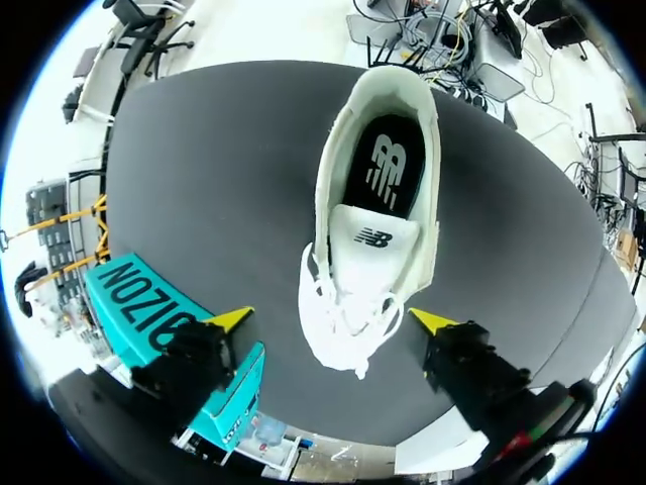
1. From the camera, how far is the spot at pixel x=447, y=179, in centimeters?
Its depth is about 19.3cm.
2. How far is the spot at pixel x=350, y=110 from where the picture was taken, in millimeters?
That's 120mm.
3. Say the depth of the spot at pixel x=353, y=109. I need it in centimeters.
The camera is 12.0cm from the spot at pixel x=353, y=109.
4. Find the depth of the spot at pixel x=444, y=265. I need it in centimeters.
About 21.5cm from the camera.
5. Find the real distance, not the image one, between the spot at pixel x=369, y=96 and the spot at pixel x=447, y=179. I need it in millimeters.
Estimated: 132mm.
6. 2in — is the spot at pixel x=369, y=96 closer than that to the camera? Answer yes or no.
no
